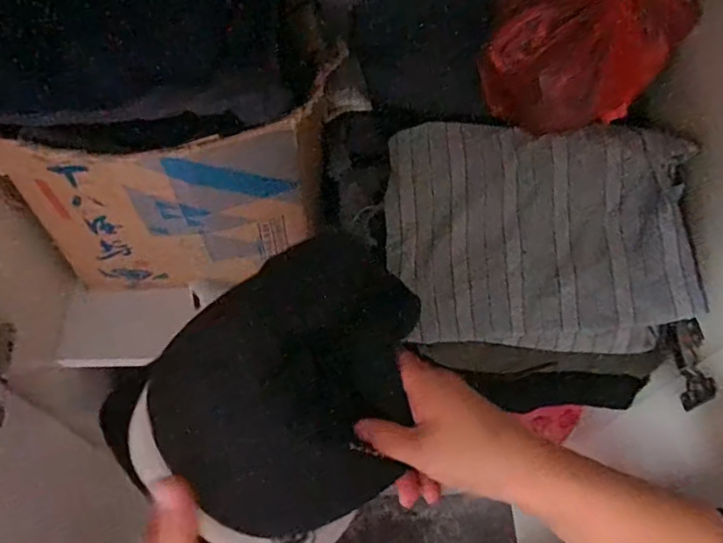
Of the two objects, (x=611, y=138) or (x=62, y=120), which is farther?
(x=611, y=138)

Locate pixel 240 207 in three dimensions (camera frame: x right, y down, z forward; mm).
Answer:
(-133, -70, 602)

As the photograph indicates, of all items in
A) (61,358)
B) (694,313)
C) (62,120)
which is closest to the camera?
(62,120)

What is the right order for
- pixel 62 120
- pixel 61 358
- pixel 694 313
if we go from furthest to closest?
pixel 61 358 > pixel 694 313 > pixel 62 120

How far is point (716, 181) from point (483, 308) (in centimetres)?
27.1

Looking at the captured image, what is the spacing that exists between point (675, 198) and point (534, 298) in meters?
0.184

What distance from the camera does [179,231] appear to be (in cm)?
60.9

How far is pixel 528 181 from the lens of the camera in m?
0.617

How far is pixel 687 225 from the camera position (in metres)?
0.601

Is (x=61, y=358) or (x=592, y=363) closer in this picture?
(x=592, y=363)

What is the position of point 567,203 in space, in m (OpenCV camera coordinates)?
(0.231, -0.076, 0.614)

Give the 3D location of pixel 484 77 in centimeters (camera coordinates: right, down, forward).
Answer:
(13.9, -22.0, 62.3)

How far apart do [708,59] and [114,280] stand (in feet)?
2.370

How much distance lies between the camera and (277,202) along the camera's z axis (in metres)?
0.613

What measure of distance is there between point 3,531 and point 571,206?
67.7 cm

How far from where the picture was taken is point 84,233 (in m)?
0.623

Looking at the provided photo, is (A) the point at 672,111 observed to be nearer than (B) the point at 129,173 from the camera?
No

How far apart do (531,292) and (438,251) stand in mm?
113

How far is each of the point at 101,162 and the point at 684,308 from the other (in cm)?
60.3

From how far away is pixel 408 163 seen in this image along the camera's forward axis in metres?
0.624

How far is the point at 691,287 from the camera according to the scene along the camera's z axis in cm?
59.3

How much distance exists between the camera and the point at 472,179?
2.020 feet

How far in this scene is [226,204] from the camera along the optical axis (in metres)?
0.587
